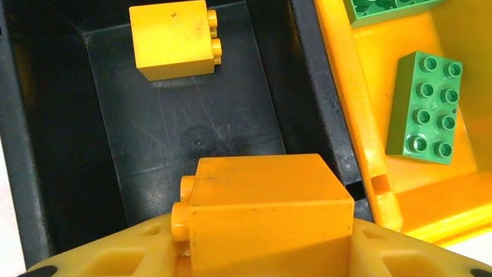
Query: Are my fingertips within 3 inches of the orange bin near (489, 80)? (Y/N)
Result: N
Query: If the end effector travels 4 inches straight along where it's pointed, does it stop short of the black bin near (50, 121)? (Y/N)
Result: N
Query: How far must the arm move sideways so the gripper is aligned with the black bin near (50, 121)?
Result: left: 3.3 inches
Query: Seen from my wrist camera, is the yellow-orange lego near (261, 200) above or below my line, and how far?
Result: up: 0.9 inches
